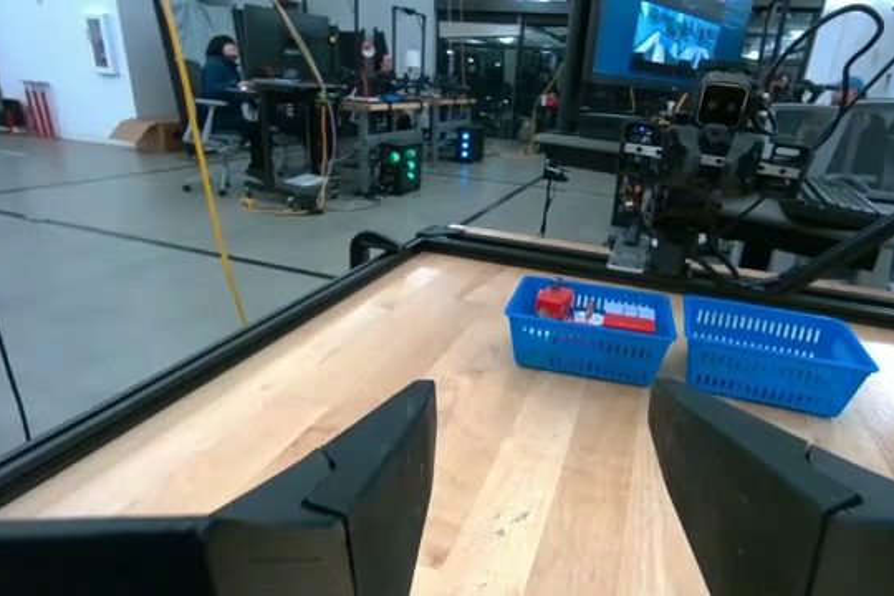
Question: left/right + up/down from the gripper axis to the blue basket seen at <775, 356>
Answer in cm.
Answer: Right by 21.8 cm, down by 13.1 cm

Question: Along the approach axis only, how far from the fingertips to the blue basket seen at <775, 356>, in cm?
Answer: About 29.4 cm

